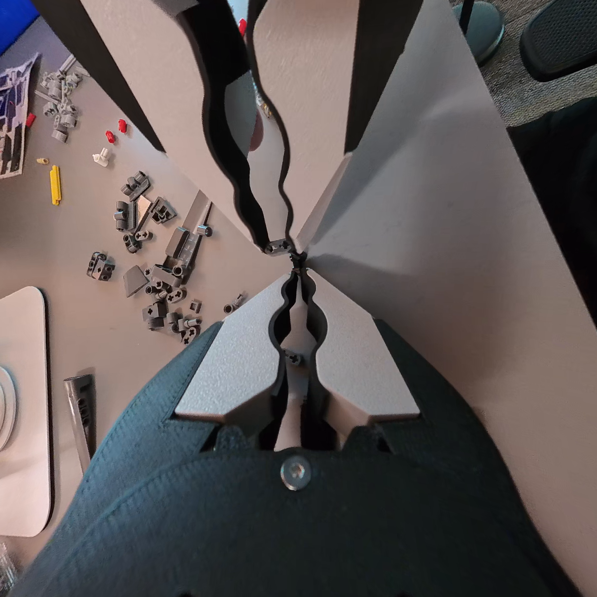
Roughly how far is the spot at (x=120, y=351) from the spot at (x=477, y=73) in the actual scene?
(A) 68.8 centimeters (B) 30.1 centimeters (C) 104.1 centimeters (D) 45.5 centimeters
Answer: (B)
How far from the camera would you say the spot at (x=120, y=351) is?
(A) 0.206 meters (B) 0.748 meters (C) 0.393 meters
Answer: (A)
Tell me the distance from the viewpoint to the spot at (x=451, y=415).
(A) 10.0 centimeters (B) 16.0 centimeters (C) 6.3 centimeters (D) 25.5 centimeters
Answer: (C)
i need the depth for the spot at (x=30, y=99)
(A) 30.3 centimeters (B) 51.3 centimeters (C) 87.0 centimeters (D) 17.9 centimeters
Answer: (A)
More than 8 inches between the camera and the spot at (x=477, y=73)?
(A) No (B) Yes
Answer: (A)
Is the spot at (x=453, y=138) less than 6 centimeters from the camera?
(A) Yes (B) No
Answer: (B)
